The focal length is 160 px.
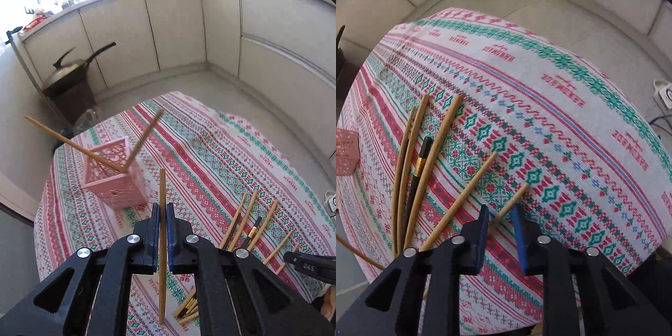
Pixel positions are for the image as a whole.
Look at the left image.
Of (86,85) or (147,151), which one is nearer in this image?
(147,151)

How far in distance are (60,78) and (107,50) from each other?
418 mm

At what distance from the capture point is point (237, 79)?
2.922 ft

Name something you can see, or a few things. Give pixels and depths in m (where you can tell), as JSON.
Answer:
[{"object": "patterned tablecloth", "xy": [215, 160], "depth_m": 0.314}, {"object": "pink perforated holder", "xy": [123, 185], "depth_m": 0.220}, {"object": "wooden chopstick", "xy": [162, 196]}, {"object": "dark stand", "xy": [73, 103], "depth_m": 0.711}]

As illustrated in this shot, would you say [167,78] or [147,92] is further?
[167,78]

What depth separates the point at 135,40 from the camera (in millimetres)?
778

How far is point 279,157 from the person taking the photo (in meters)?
0.295

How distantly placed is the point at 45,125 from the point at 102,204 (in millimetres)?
781

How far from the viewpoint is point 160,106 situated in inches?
17.15

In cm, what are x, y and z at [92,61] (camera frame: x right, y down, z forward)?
(-48.9, -69.3, 78.3)

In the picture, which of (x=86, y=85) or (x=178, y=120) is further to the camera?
(x=86, y=85)

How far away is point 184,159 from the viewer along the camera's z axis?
327mm

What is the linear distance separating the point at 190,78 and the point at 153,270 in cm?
125.2

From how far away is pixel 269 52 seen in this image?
1.680ft

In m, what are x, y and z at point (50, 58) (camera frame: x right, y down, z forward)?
(-0.736, -0.693, 0.611)

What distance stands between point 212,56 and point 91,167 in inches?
48.05

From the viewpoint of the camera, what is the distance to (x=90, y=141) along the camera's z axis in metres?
0.396

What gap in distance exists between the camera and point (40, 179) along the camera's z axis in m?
0.552
